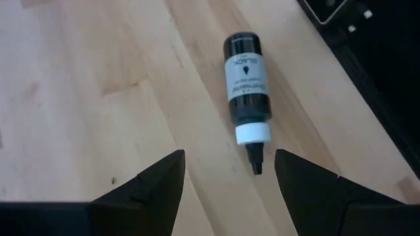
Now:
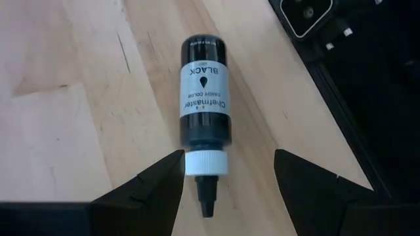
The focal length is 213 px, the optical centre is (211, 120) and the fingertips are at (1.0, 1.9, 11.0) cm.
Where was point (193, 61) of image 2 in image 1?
[235, 55]
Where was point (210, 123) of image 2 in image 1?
[254, 102]
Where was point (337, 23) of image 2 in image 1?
[357, 7]
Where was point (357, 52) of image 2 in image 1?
[380, 31]
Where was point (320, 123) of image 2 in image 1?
[347, 98]
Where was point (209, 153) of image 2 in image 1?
[255, 125]
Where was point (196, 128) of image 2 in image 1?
[242, 107]
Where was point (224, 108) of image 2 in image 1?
[264, 89]
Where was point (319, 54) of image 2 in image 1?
[342, 37]
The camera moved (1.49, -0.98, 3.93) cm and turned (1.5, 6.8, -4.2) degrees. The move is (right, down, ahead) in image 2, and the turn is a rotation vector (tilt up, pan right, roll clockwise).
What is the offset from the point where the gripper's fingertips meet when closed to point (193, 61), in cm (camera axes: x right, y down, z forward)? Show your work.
Same point in image 1: (235, 55)
Lens distortion: small
With the camera's turn undone = (235, 55) rotated by (-1.5, -6.8, 4.2) degrees = (214, 62)
Shift in x = 214 − 193 = 21 px
Pixels from centre = 214 − 211 = 3 px
Depth = (focal length × move right − pixels from centre × move ahead) ÷ shift = (213 × 1.49 − 3 × 3.93) ÷ 21 = (317.37 − 11.79) ÷ 21 = 305.58 ÷ 21 = 14.6 cm
Right of the camera = (x − centre x) × depth ÷ focal length = (193 − 211) × 14.6 ÷ 213 = -1.2 cm
Down from the camera = (y − centre y) × depth ÷ focal length = (61 − 120) × 14.6 ÷ 213 = -4.0 cm
From the fingertips = (right, down, depth) − fingertips = (-1.2, -4.0, 14.6) − (1.0, 1.9, 11.0) = (-2.2, -5.9, 3.6) cm
Would closing now pinch that exact spot? no
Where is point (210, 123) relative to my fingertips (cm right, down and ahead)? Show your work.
Same point in image 1: (254, 102)
Lens distortion: small
With the camera's turn undone = (254, 102) rotated by (-1.5, -6.8, 4.2) degrees = (229, 110)
Shift in x = 229 − 210 = 19 px
Pixels from centre = 229 − 211 = 18 px
Depth = (focal length × move right − pixels from centre × move ahead) ÷ shift = (213 × 1.49 − 18 × 3.93) ÷ 19 = (317.37 − 70.74) ÷ 19 = 246.63 ÷ 19 = 13.0 cm
Right of the camera = (x − centre x) × depth ÷ focal length = (210 − 211) × 13.0 ÷ 213 = -0.1 cm
Down from the camera = (y − centre y) × depth ÷ focal length = (123 − 120) × 13.0 ÷ 213 = 0.2 cm
From the fingertips = (right, down, depth) − fingertips = (-0.1, 0.2, 13.0) − (1.0, 1.9, 11.0) = (-1.1, -1.7, 2.0) cm
Would closing now pinch that exact spot? no
